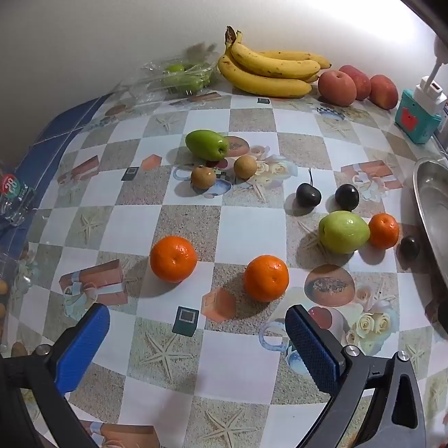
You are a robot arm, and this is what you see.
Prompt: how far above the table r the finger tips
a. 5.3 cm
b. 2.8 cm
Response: a

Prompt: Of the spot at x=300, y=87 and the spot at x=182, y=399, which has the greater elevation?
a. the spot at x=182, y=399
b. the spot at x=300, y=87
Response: b

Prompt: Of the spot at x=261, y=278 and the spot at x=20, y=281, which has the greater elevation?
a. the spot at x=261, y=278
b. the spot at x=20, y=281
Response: a

